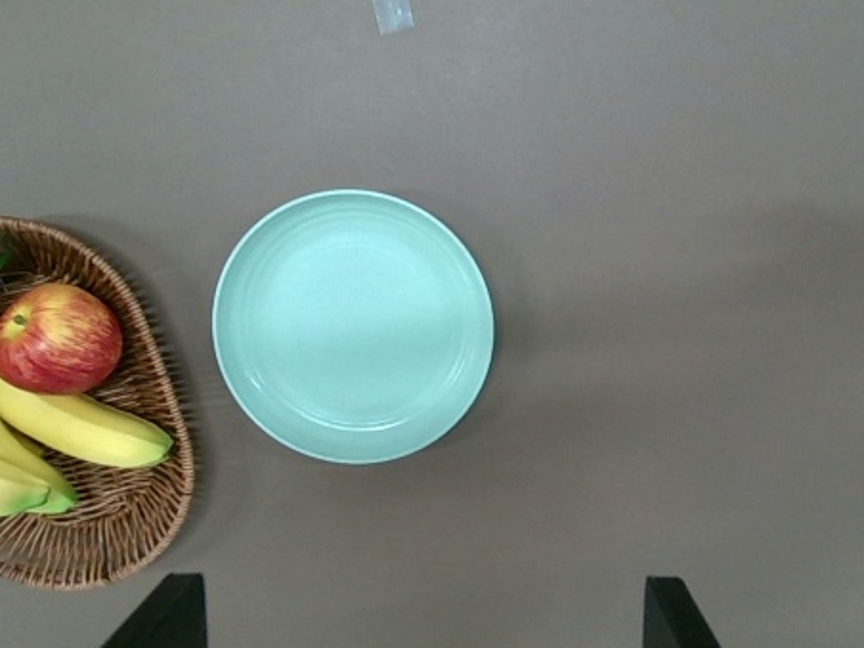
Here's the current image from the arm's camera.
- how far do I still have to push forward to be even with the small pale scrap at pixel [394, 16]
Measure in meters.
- 0.361 meters
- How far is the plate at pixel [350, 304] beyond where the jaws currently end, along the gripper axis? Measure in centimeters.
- 37.8 centimeters
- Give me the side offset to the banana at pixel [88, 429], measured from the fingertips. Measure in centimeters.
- 25.7 centimeters left
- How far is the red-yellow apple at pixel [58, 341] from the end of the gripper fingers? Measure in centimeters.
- 40.0 centimeters
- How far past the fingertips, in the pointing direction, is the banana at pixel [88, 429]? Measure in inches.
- 13.5 inches
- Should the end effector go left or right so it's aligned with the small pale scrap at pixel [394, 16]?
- left
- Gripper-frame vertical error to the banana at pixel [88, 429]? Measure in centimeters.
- 4.9 centimeters down
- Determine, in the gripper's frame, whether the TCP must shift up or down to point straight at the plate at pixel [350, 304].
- up
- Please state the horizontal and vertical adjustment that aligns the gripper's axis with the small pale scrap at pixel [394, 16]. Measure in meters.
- 0.045 meters left; 0.233 meters up
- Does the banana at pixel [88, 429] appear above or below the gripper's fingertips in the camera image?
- above
